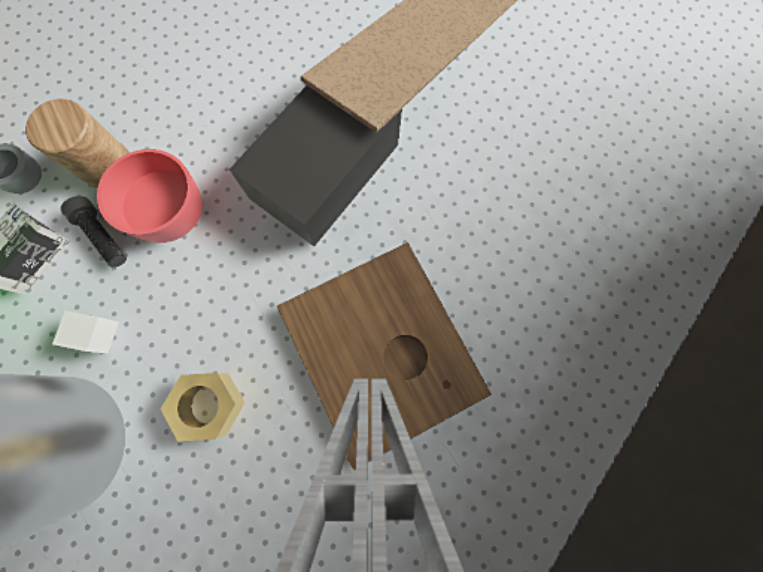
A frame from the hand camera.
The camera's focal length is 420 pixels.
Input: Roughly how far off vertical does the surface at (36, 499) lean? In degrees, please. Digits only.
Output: 1
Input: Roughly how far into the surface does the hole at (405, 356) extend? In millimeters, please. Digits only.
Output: 9
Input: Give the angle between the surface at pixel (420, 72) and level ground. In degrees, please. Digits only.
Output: 15
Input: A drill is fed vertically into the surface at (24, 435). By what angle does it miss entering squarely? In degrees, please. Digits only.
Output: 89
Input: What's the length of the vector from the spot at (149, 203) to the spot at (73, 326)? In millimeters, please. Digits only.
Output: 94
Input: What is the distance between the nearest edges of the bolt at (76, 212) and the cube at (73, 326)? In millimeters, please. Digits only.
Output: 34
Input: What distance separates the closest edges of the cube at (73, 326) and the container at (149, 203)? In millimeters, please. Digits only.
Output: 55
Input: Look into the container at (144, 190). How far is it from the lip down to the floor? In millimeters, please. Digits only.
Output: 21
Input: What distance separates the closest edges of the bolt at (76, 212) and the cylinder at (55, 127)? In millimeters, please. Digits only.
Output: 11
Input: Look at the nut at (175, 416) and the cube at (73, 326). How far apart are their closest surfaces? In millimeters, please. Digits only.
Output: 58
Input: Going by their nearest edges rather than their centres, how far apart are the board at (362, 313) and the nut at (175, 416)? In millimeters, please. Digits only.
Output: 45
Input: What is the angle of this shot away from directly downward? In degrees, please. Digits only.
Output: 13
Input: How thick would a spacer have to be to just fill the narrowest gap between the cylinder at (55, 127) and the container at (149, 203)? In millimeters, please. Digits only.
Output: 6
